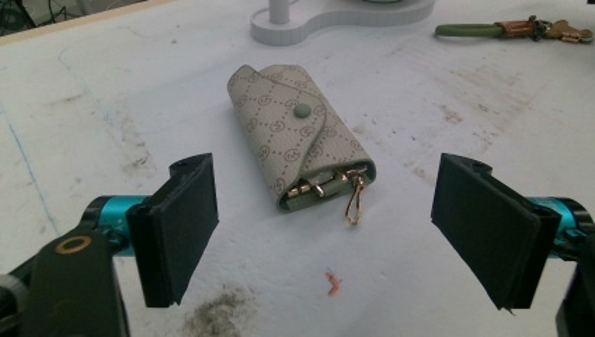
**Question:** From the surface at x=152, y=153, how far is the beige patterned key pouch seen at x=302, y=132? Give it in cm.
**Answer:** Roughly 10.3 centimeters in a straight line.

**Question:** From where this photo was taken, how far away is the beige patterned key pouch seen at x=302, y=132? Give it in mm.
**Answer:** Its depth is about 172 millimeters.

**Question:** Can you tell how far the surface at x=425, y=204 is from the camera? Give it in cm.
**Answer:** It's 17.8 centimeters away.

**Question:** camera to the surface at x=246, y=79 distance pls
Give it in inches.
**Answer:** Depth: 8.2 inches.

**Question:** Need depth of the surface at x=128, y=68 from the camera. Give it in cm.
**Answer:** It's 26.6 centimeters away.

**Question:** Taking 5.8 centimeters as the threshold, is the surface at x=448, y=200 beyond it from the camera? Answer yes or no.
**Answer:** yes

